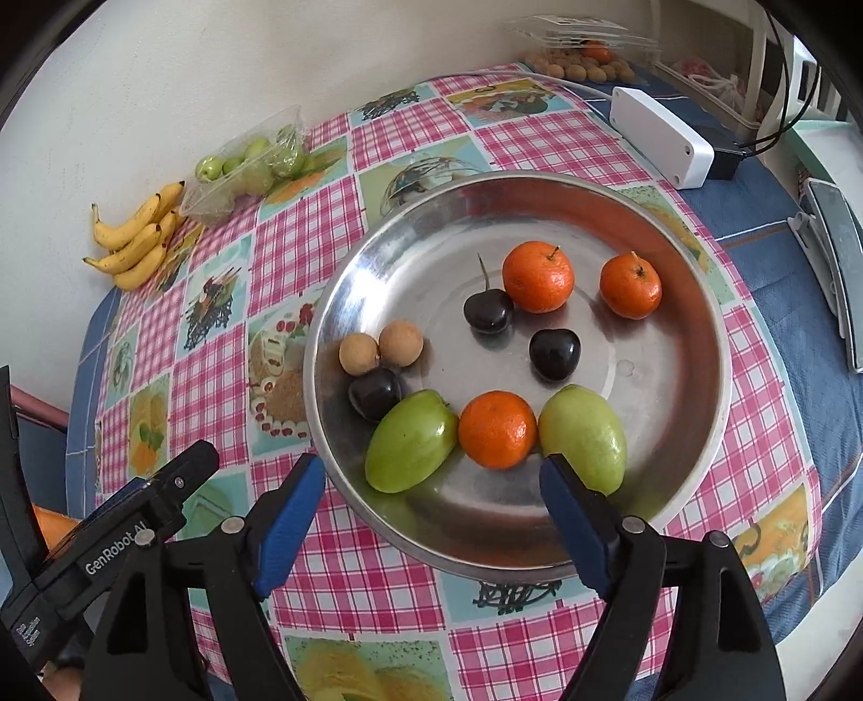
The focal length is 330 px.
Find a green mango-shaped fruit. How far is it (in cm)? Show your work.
Location: (410, 440)
Edge pixels: (370, 486), (447, 403)
Size in pixels = √((447 - 370)² + (486 - 403)²) = 113 px
True size ≈ 5.6 cm
Distance from the camera = focal length · true size / size in pixels = 330 · 5.6 / 113 = 16.4 cm
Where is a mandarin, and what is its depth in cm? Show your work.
Location: (497, 429)
Edge pixels: (468, 402), (527, 456)
Size in pixels = √((527 - 468)² + (456 - 402)²) = 80 px
True size ≈ 3.7 cm
Distance from the camera = focal length · true size / size in pixels = 330 · 3.7 / 80 = 15.3 cm
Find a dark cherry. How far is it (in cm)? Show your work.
Location: (375, 394)
Edge pixels: (356, 410), (394, 372)
Size in pixels = √((394 - 356)² + (410 - 372)²) = 54 px
True size ≈ 3.0 cm
Distance from the camera = focal length · true size / size in pixels = 330 · 3.0 / 54 = 18.3 cm
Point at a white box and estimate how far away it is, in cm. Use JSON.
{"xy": [661, 138], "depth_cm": 17.2}
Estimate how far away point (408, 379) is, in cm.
19.9
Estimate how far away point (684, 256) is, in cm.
13.9
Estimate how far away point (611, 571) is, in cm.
5.7
